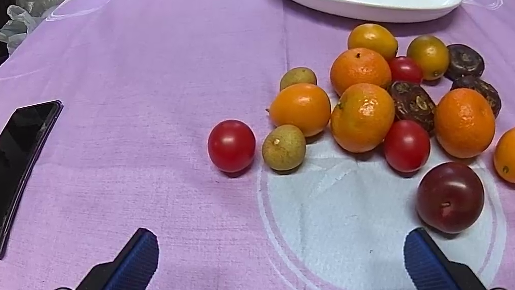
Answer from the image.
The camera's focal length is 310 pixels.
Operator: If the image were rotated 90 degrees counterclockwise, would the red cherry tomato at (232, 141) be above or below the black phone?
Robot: above
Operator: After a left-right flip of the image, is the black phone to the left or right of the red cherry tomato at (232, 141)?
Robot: right
